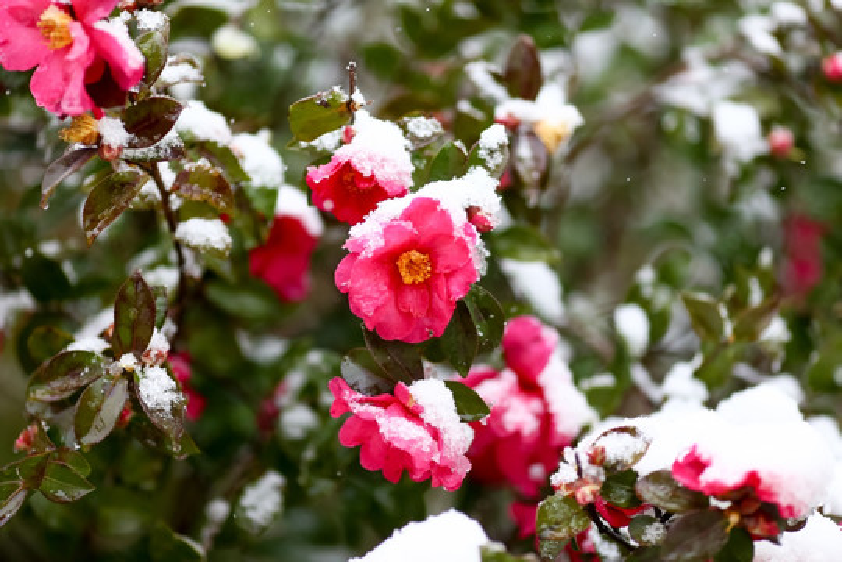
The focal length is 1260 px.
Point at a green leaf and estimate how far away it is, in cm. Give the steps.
Position in the image: (133, 317)
Opposite edges: (128, 352), (139, 272)
Apparent size = sqrt((139 - 128)^2 + (352 - 272)^2) = 81 px
Actual size ≈ 4.1 cm
Distance = focal length * actual size / apparent size = 1260 * 4.1 / 81 = 63.8 cm
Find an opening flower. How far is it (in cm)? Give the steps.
Position in the image: (409, 270)
Opposite edges: (365, 325), (452, 219)
Apparent size = sqrt((452 - 365)^2 + (325 - 219)^2) = 137 px
Actual size ≈ 6.7 cm
Distance = focal length * actual size / apparent size = 1260 * 6.7 / 137 = 61.6 cm
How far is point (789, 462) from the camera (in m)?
0.576
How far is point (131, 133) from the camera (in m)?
0.629
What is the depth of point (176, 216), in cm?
70.0
